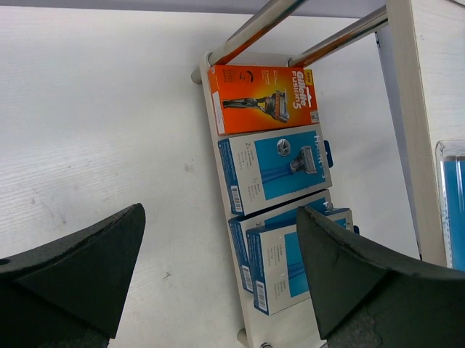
Q1. On which side, left or right, of the fingers is the blue box at (318,201)?
A1. right

Q2. Would the blue box at (318,201) remain out ahead of the end effector after it moves 9.2 cm forward? Answer yes or no.
A2. yes

Q3. If the gripper moves 9 cm in the direction it points, is it still short of the blue-and-white box at (272,168), or not? Answer yes or no.
A3. yes

Q4. Which way is the blue-and-white box at (272,168), left or right of the gripper jaws?
A4. right

Q5. Give the along-axis distance from the fingertip plane to the orange box at (256,98).
A5. 28.8 cm

